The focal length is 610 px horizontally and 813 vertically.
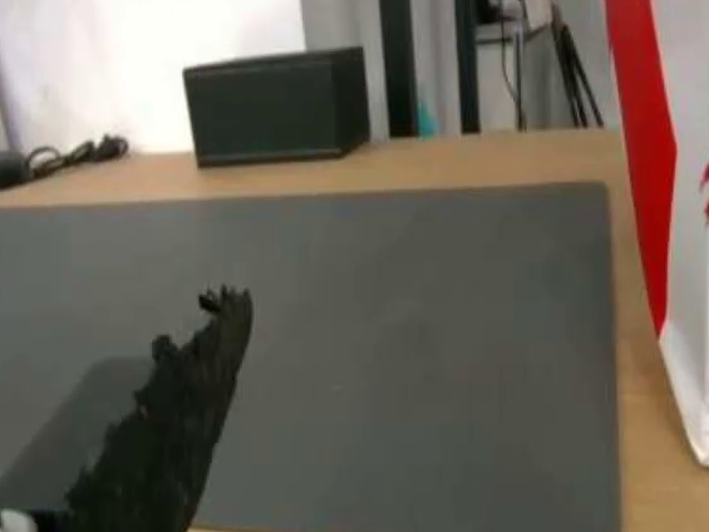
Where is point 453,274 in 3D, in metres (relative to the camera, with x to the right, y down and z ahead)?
(0.066, 0.005, 0.399)

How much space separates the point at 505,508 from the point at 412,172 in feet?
1.56

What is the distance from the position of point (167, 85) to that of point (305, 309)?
26.70 inches

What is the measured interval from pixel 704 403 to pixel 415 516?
0.11 meters

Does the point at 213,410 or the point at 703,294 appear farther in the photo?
the point at 703,294

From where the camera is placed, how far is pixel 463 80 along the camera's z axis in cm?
147.2

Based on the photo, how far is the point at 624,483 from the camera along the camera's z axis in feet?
0.68

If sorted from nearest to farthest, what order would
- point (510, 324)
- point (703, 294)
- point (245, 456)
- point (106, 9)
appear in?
point (703, 294) < point (245, 456) < point (510, 324) < point (106, 9)

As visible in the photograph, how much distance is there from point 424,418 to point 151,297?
10.01 inches

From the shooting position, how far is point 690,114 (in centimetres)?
19.1

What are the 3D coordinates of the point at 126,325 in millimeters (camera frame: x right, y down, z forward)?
(-142, 30, 415)

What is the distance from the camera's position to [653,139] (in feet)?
0.70

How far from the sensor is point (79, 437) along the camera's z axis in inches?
3.41

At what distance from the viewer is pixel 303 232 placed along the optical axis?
1.723ft

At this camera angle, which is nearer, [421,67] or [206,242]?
[206,242]

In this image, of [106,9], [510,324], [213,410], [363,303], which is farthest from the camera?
[106,9]

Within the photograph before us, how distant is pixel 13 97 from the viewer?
1096mm

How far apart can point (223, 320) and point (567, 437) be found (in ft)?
0.54

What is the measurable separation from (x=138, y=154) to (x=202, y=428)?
975 mm

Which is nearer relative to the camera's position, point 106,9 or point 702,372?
point 702,372

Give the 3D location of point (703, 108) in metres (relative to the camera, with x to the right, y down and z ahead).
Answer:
(0.113, -0.039, 0.185)

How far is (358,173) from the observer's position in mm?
695

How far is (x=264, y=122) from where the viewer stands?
2.607 feet
